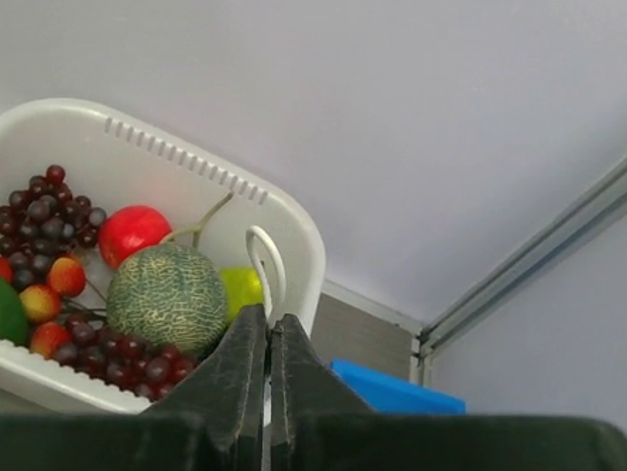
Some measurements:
The camera sees the spot at pixel (88, 90) at a depth of 0.622m.
From the camera, the spot at pixel (511, 385) is more distant than the spot at pixel (189, 300) by 0.099m.
The camera is separated from the spot at pixel (572, 193) by 0.602m.
Measured in 3D, the distance from the spot at pixel (572, 193) to the spot at pixel (189, 300) is 0.412m.
The estimated depth of the spot at pixel (63, 9) from the camera is 0.557m.
